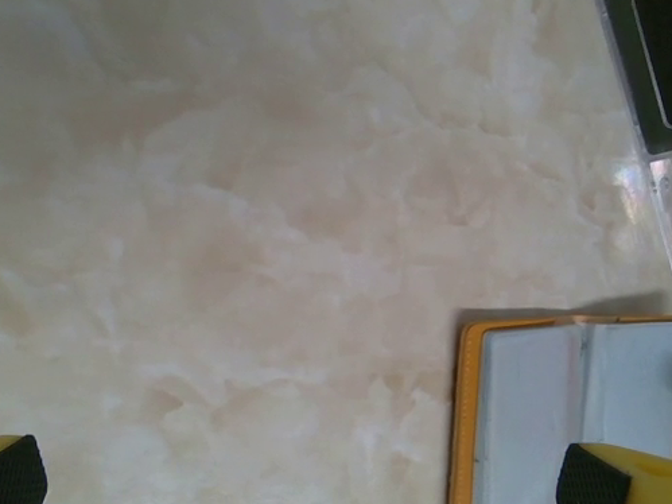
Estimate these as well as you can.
Which has more distance from the camera: pixel [397, 152] or pixel [554, 24]?
pixel [554, 24]
Is pixel [385, 387] nearer than 10 centimeters to the camera or not? Reply YES or NO.
NO
Work out whether pixel [3, 206] or pixel [566, 336] is the more distant one.
pixel [566, 336]
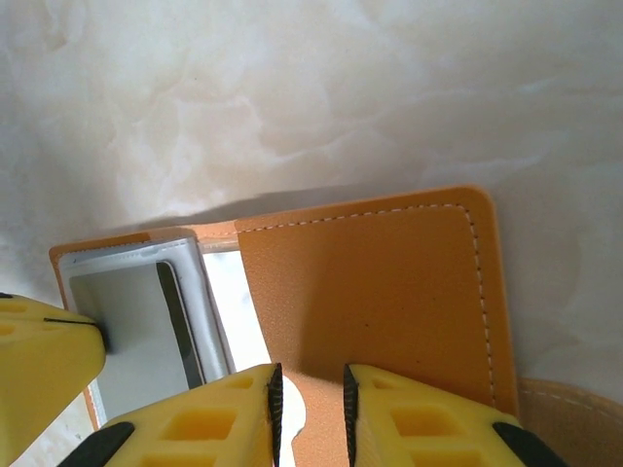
Which has more distance from the camera: pixel [82, 224] or pixel [550, 222]?
pixel [82, 224]
Is pixel [605, 382] nearer than 20 centimeters to the camera or not? Reply YES or NO.
YES
Work out whether pixel [486, 243] or pixel [69, 234] is the more distant one.
pixel [69, 234]
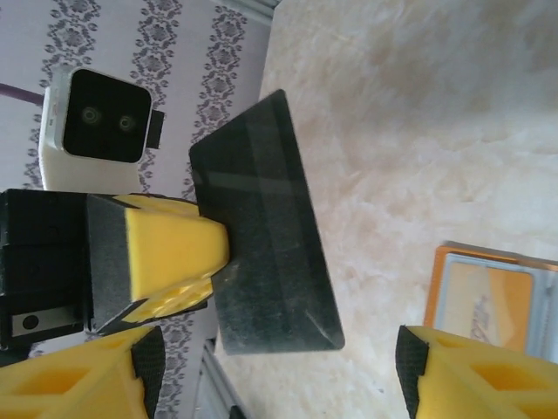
Which has more distance from the camera: pixel [536, 186] or pixel [214, 92]?
pixel [214, 92]
Is pixel [57, 153] nearer than 20 centimeters to the camera or not? Reply YES or NO.
YES
Work out whether pixel [299, 30] or pixel [377, 117] is the more distant one.
pixel [299, 30]
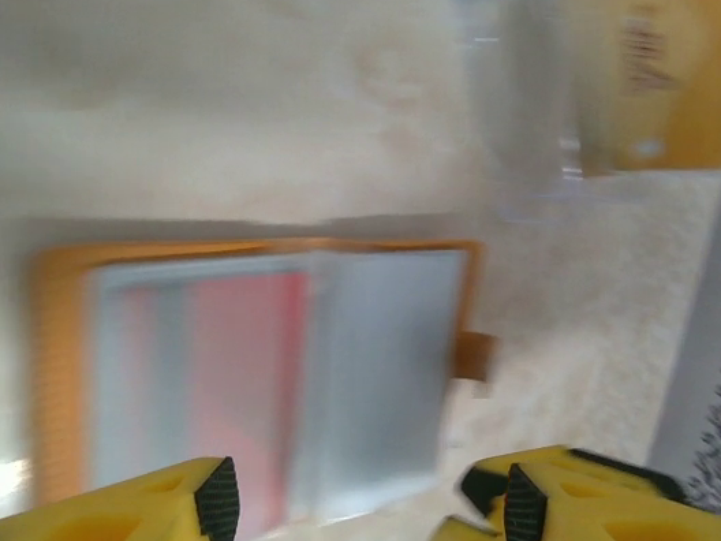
Which has more distance from the camera: pixel [658, 350] or pixel [175, 276]?
pixel [658, 350]
Is pixel [604, 230] nearer than 20 centimeters to the camera or not? Reply YES or NO.
NO
Work out whether pixel [146, 462] or pixel [417, 334] is the more distant one.
pixel [417, 334]
